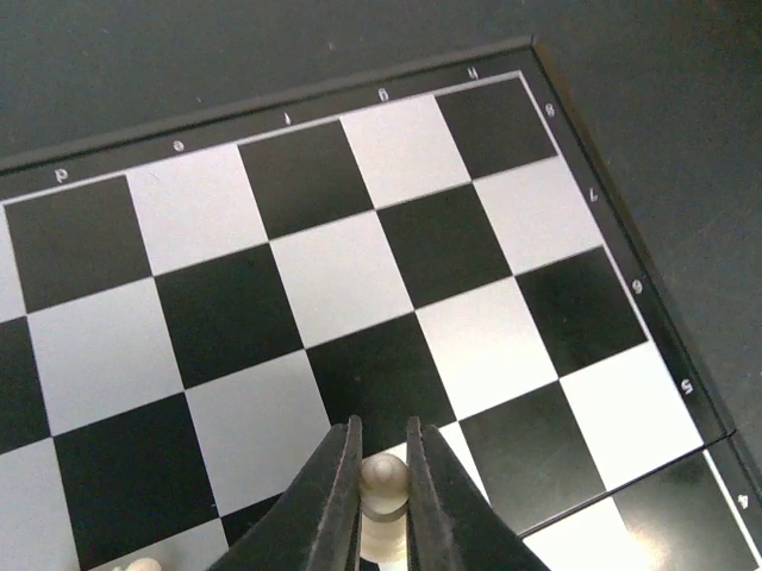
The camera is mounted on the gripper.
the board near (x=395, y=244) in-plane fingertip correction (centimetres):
right: 0.2; up: 2.5
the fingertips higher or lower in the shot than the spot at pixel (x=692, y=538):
higher
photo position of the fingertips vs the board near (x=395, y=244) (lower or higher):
lower
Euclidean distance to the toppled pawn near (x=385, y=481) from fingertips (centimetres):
1.1
